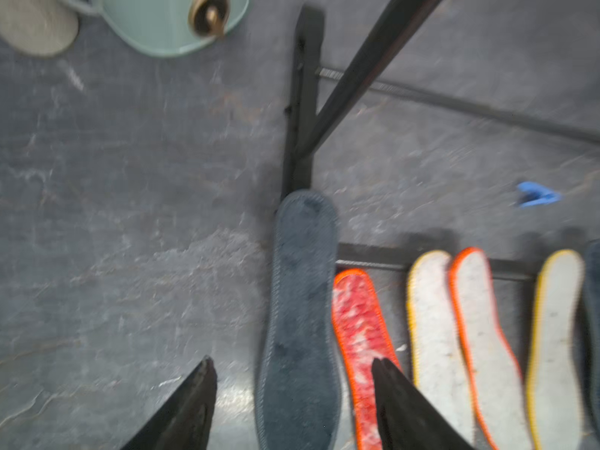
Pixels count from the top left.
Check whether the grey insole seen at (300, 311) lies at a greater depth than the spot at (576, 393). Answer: No.
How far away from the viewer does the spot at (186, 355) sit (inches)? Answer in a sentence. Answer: The spot at (186, 355) is at a depth of 8.8 inches.
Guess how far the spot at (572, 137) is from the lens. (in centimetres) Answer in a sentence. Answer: The spot at (572, 137) lies at roughly 36.9 centimetres from the camera.
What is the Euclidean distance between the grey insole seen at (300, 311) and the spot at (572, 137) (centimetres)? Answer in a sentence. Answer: A string stretched from the grey insole seen at (300, 311) to the spot at (572, 137) would measure 45.5 centimetres.
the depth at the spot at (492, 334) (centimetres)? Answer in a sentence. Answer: The z-distance from the camera to the spot at (492, 334) is 29.0 centimetres.
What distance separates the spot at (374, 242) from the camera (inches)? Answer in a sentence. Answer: Seen from the camera, the spot at (374, 242) lies at a depth of 11.1 inches.
